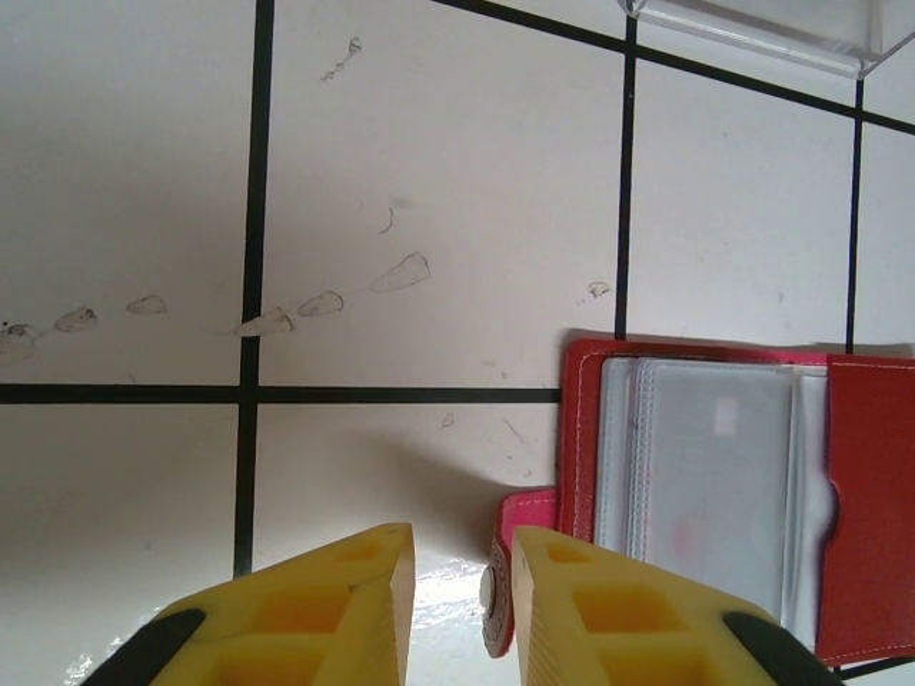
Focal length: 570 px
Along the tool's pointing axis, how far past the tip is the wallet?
In the gripper's forward direction, the gap from the tips to the wallet measures 0.067 metres.
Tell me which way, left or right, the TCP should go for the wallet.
The wallet is positioned to the gripper's right.
